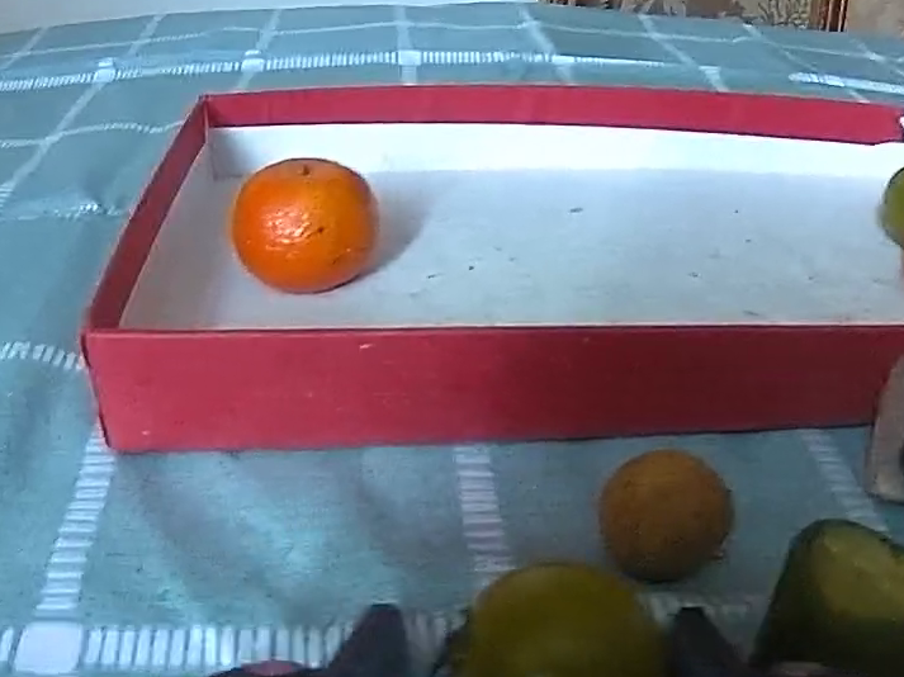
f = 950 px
1. Would turning the camera left swing it away from or toward the shallow red box seen at column 597, row 261?
away from
2. To slide the brown round fruit seen at column 667, row 507 away from the centre of the photo, which side of it should you push on, left or right?
left
3. Picture a shutter sliding down over the image from the top. Which gets covered first: the green fruit seen at column 554, row 657 or the brown round fruit seen at column 667, row 507?
the brown round fruit
